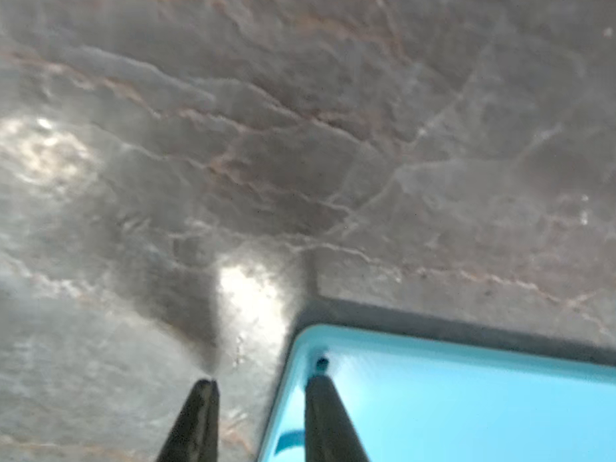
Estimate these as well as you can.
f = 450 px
Prompt: What's the z-distance of the point at (88, 159) from the camera? No need to be exact. Don't use digits.
Response: eight centimetres

Prompt: Distance from camera: which is greater, the point at (27, 178) or the point at (496, 294)?
Response: the point at (496, 294)

Prompt: What distance is the point at (300, 403) from the camera at? No need to be exact. Don't use digits.
Response: eleven centimetres

